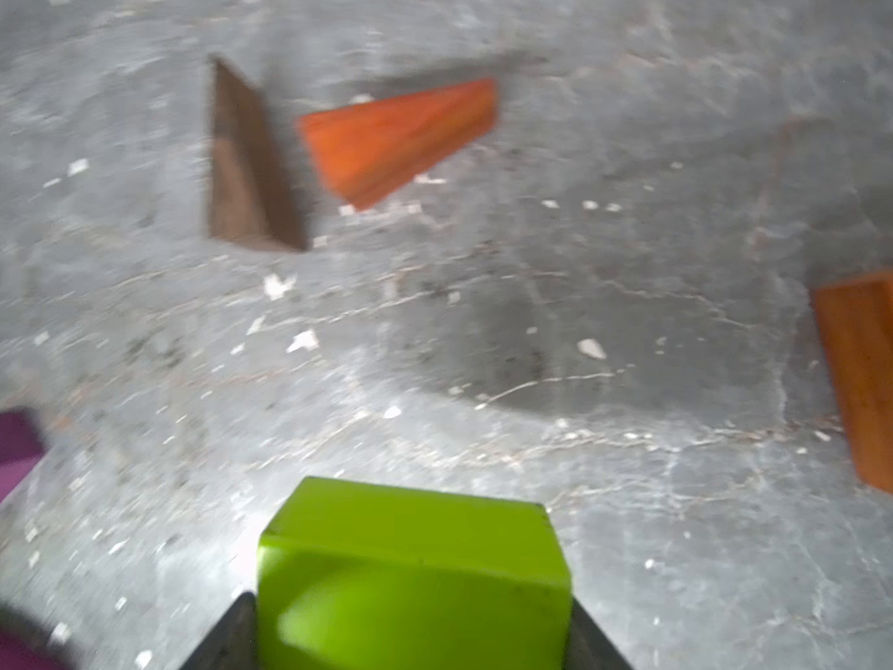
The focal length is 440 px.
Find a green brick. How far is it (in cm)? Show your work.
Location: (417, 586)
Edge pixels: (259, 570), (569, 614)
Apparent size = √((569 − 259)² + (614 − 570)²) = 313 px
Actual size ≈ 6.2 cm
Depth = focal length × actual size / apparent size = 440 × 6.2 / 313 = 8.7 cm
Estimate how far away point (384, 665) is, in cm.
8.8
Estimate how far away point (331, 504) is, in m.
0.103
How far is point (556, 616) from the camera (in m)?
0.084
